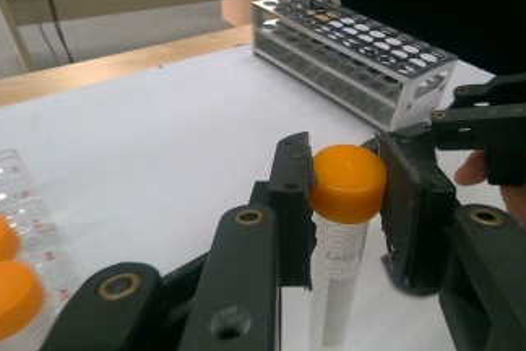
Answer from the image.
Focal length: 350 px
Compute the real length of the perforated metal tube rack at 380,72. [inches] Around 10.1 inches
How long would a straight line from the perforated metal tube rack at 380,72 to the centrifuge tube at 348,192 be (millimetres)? Around 297 millimetres
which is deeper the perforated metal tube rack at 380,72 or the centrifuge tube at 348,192 The perforated metal tube rack
